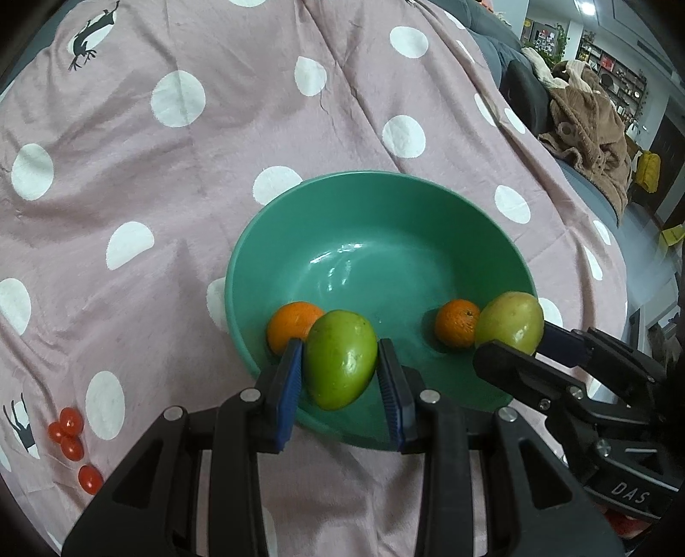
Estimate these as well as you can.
The z-distance from the camera to point (391, 360) is 10.1 centimetres.
The photo places point (423, 444) at a depth of 6.6 centimetres.
Ranking point (245, 408) and point (478, 237) by depth, the farther comes out as point (478, 237).
